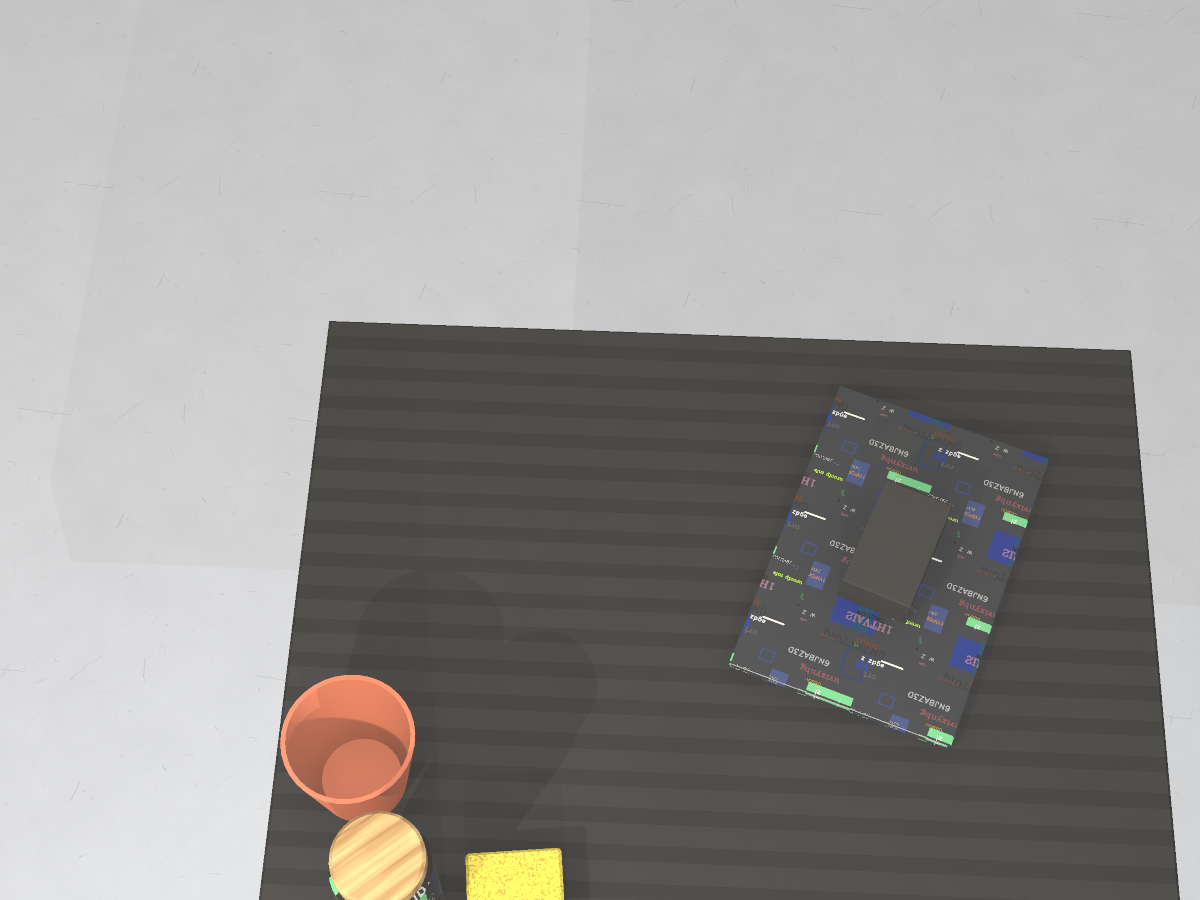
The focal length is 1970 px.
**Depth ordering question: the box @ (894, 551) in front of the point at (1139, 154) relative to the camera? Return JSON.**
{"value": true}

**The point at (258, 780) and the cup @ (349, 745): which is further from the camera? Return JSON.**
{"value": "point at (258, 780)"}

**Seen from the camera, which is farther off, the point at (265, 820) or the point at (1072, 509)? Return JSON.**
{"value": "point at (265, 820)"}

**How far does the camera sit from the book @ (952, 594)? (in m) Return JSON.**
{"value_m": 1.35}

**depth from camera for the point at (914, 892)
(in m) Return JSON.**
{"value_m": 1.26}

**Range to the point at (278, 674)? (in m) Return JSON.**
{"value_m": 2.06}

